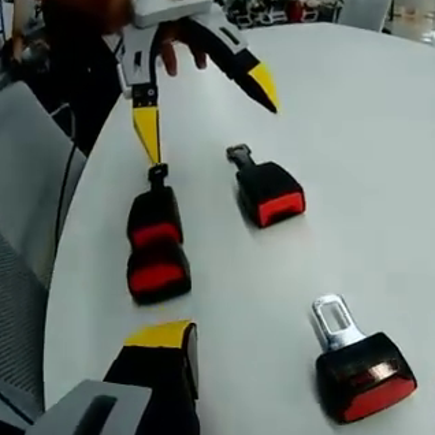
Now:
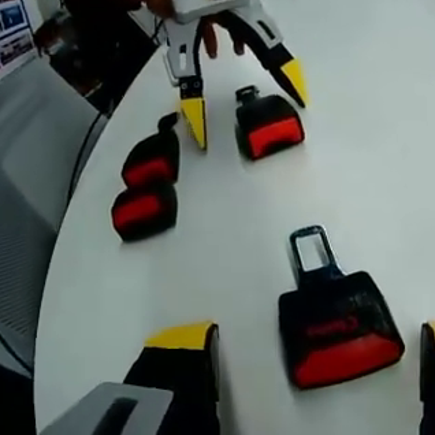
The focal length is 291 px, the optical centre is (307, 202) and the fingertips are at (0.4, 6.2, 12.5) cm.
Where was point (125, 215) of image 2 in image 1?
[142, 281]
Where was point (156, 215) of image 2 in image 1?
[174, 282]
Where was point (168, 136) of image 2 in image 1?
[164, 192]
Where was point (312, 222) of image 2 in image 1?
[328, 291]
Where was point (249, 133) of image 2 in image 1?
[258, 204]
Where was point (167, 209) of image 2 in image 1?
[184, 276]
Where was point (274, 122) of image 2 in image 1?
[280, 195]
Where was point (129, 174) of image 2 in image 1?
[135, 234]
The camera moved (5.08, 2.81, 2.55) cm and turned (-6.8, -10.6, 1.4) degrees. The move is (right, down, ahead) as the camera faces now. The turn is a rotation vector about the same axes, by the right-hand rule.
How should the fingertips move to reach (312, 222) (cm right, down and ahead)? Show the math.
In image 1: (328, 291)
Lens distortion: small
Without the rotation = (328, 291) rotated by (6.8, 10.6, -1.4) degrees = (384, 255)
Disparity in x = 384 − 312 = 72 px
Pixels from centre = 384 − 307 = 77 px
Depth = (focal length × move right − pixels from centre × move ahead) / disparity = (291 × 5.08 − 77 × 2.55) / 72 = (1478.28 − 196.35) / 72 = 1281.93 / 72 = 17.8 cm
Right of the camera = (x − centre x) × depth / focal length = (312 − 307) × 17.8 / 291 = 0.3 cm
Down from the camera = (y − centre y) × depth / focal length = (222 − 202) × 17.8 / 291 = 1.2 cm
Offset = (right, down, depth) − fingertips = (0.3, 1.2, 17.8) − (0.4, 6.2, 12.5) = (-0.1, -5.0, 5.3) cm
Between the fingers? no
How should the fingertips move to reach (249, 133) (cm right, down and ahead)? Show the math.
In image 1: (258, 204)
Lens distortion: small
Without the rotation = (258, 204) rotated by (6.8, 10.6, -1.4) degrees = (312, 170)
Disparity in x = 312 − 249 = 63 px
Pixels from centre = 312 − 307 = 5 px
Depth = (focal length × move right − pixels from centre × move ahead) / disparity = (291 × 5.08 − 5 × 2.55) / 63 = (1478.28 − 12.75) / 63 = 1465.53 / 63 = 23.3 cm
Right of the camera ≈ -4.8 cm
Down from the camera ≈ -5.7 cm
Offset = (right, down, depth) − fingertips = (-4.8, -5.7, 23.3) − (0.4, 6.2, 12.5) = (-5.2, -11.9, 10.8) cm
Between the fingers? no
